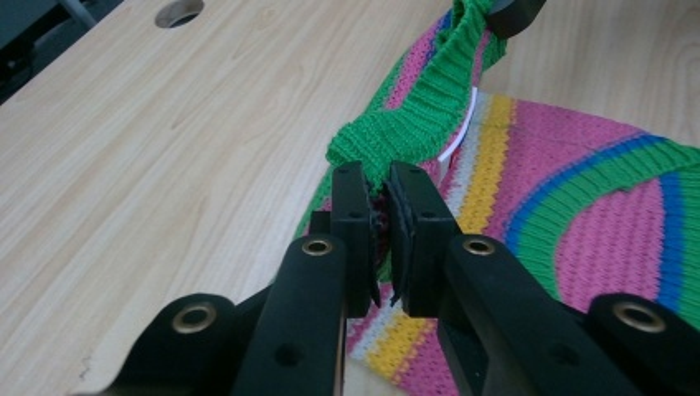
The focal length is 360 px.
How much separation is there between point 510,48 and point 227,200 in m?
0.210

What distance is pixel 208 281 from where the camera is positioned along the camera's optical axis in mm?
187

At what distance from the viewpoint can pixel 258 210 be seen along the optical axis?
205 mm

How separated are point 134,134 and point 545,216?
10.64 inches

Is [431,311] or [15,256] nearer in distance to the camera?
[431,311]

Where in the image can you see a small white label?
[463, 131]

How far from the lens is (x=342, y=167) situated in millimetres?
100

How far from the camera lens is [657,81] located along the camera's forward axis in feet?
0.677

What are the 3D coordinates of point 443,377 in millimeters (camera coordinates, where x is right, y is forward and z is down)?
(37, 141, 70)

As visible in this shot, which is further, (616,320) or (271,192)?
(271,192)

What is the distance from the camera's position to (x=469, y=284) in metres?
0.063

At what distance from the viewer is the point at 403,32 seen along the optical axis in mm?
267

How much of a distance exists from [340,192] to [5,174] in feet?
0.992

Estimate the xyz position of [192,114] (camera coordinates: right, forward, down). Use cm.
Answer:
(-11.4, 25.8, -6.1)

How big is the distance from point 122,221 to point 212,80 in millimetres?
125

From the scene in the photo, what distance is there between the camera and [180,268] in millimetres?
194

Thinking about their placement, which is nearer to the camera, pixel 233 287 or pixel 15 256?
pixel 233 287

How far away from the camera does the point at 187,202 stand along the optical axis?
21.7 cm
